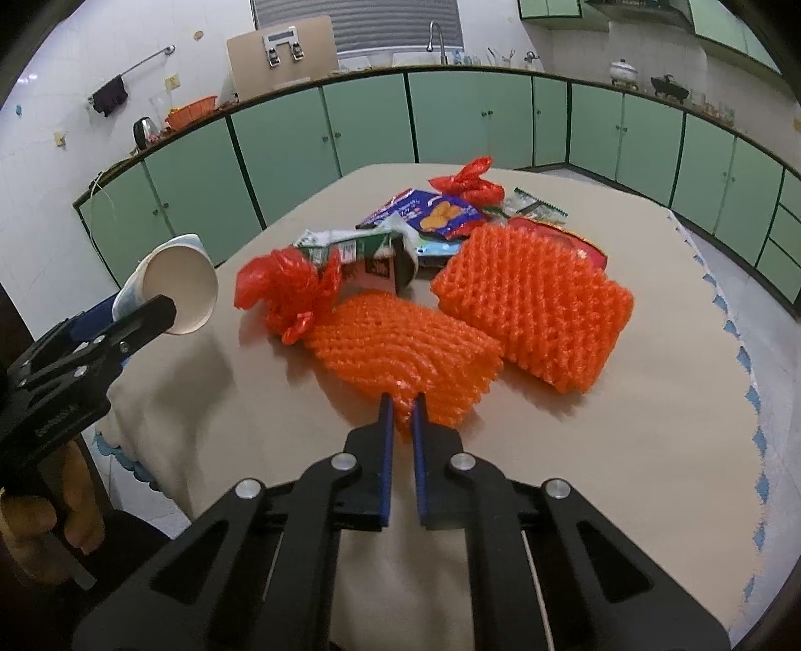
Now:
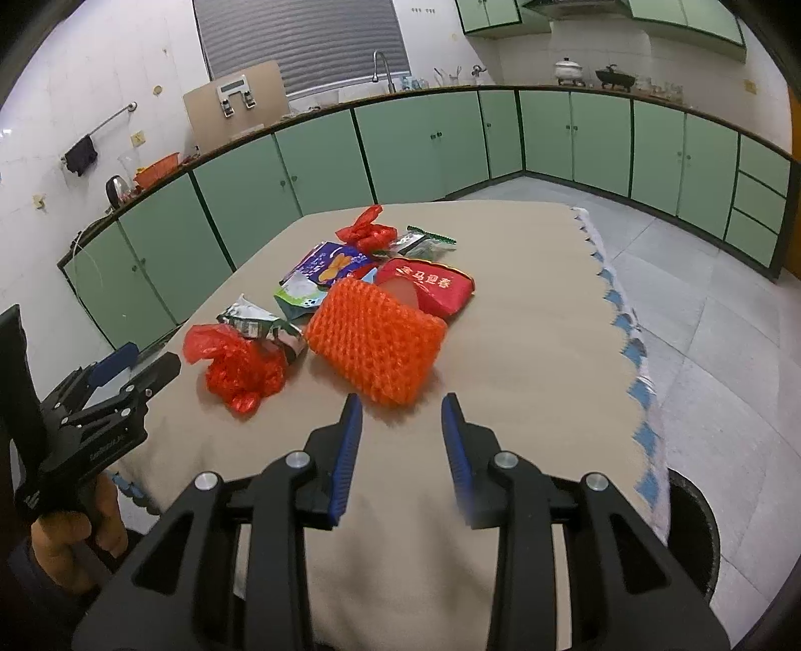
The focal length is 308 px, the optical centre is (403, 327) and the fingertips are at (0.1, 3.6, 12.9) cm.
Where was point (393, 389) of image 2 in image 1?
[582, 370]
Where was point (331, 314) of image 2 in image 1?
[483, 266]
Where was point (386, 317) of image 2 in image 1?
[579, 279]
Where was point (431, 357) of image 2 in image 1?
[616, 336]
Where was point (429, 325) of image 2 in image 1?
[625, 298]
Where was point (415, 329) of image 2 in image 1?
[612, 300]
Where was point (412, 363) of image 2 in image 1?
[603, 340]
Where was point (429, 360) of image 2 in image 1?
[614, 338]
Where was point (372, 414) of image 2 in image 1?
[534, 401]
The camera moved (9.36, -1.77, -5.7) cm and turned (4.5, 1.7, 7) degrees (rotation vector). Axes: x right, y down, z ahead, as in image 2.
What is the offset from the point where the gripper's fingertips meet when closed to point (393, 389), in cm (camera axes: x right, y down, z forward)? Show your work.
Match in image 1: (582, 370)
Lens distortion: too large to triangulate
Estimated depth ≈ 19.0 cm
Right of the camera = (x - centre x) × depth / focal length = (393 - 403) × 19.0 / 308 = -0.6 cm
Down from the camera = (y - centre y) × depth / focal length = (389 - 327) × 19.0 / 308 = 3.8 cm
Offset = (right, down, depth) - fingertips = (-0.6, 3.8, 19.0) - (0.1, 3.6, 12.9) = (-0.7, 0.2, 6.1) cm
Between the fingers? no
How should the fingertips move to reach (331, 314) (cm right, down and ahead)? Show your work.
Match in image 1: (483, 266)
Lens distortion: small
Without the rotation = (483, 266) rotated by (-4.5, -1.7, -7) degrees = (466, 283)
Shift in x = 466 - 331 = 135 px
Pixels from centre = 466 - 403 = 63 px
Depth = (focal length × move right - pixels from centre × move ahead) / shift = (308 × 9.36 - 63 × (-5.7)) / 135 = (2882.88 - (-359.1)) / 135 = 3241.98 / 135 = 24.0 cm
Right of the camera = (x - centre x) × depth / focal length = (331 - 403) × 24.0 / 308 = -5.6 cm
Down from the camera = (y - centre y) × depth / focal length = (314 - 327) × 24.0 / 308 = -1.0 cm
Offset = (right, down, depth) - fingertips = (-5.6, -1.0, 24.0) - (0.1, 3.6, 12.9) = (-5.7, -4.6, 11.1) cm
Between the fingers? no
